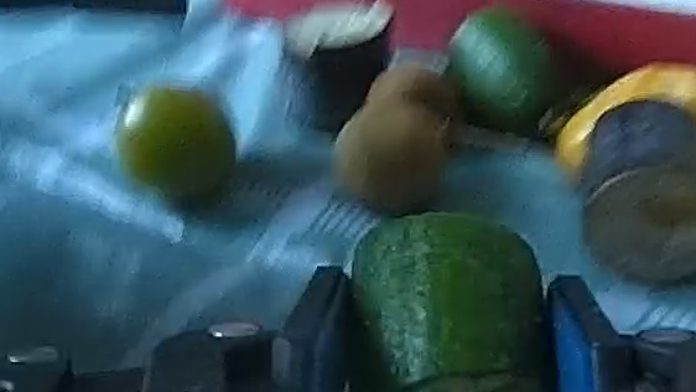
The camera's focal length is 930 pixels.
Camera-to-green cucumber chunk near 451,340 range (cm)? Roughly is fine. Reply in plain English.
Depth: 12 centimeters.
Please work out how wide the kiwi near 396,147 is. Measure in cm. Roughly is fine. Reply in plain English.
Somewhere near 3 centimeters.
